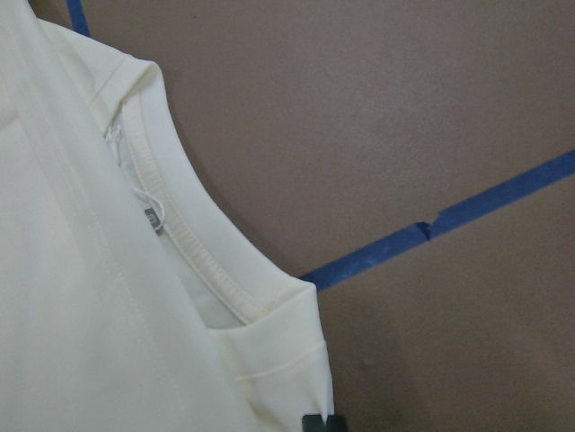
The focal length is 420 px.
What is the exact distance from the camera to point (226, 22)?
0.850ft

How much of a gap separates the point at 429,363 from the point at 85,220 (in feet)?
0.58

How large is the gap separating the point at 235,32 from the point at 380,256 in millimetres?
164

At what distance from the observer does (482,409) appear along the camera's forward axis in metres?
0.16

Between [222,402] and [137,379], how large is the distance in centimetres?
4.1

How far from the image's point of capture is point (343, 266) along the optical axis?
0.623ft

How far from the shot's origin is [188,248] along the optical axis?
0.676 ft

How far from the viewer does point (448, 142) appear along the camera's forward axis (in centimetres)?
20.0

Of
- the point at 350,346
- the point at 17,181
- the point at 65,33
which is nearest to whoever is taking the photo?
the point at 350,346

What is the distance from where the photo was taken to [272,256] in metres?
0.20

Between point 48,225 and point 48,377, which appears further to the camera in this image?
point 48,225

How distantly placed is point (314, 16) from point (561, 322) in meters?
0.20

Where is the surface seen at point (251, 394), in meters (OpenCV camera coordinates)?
(-0.016, 0.075, 0.173)

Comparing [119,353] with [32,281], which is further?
[32,281]

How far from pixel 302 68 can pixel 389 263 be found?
0.12 meters

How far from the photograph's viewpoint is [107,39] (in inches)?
10.85

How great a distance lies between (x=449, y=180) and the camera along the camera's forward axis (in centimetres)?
19.3

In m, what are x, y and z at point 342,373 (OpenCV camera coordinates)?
(0.023, 0.067, 0.175)

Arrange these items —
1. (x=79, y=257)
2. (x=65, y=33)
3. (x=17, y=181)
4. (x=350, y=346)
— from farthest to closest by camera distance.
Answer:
(x=65, y=33) > (x=17, y=181) > (x=79, y=257) > (x=350, y=346)

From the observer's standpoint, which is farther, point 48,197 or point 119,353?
point 48,197

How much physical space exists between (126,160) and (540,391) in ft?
0.74

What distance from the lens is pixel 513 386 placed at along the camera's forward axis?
0.527 feet

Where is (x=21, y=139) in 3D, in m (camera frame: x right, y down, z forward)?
(-0.163, -0.045, 0.252)
